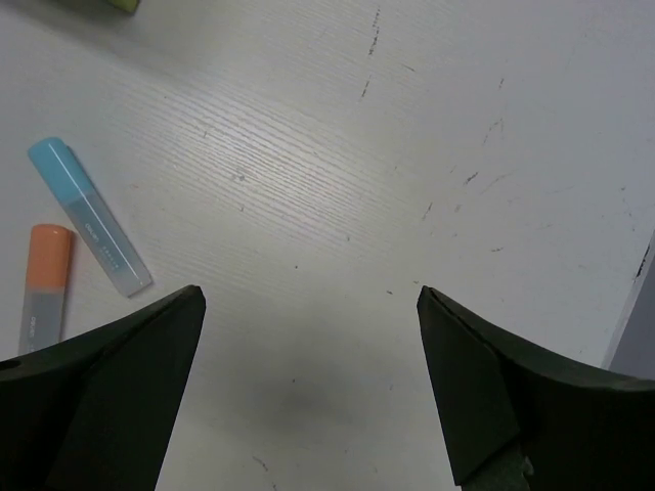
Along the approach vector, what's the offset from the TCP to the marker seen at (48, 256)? 8.4 cm
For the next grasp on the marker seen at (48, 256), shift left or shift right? left
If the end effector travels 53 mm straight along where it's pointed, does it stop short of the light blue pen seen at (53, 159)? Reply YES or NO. YES
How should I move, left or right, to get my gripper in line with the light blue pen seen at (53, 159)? left
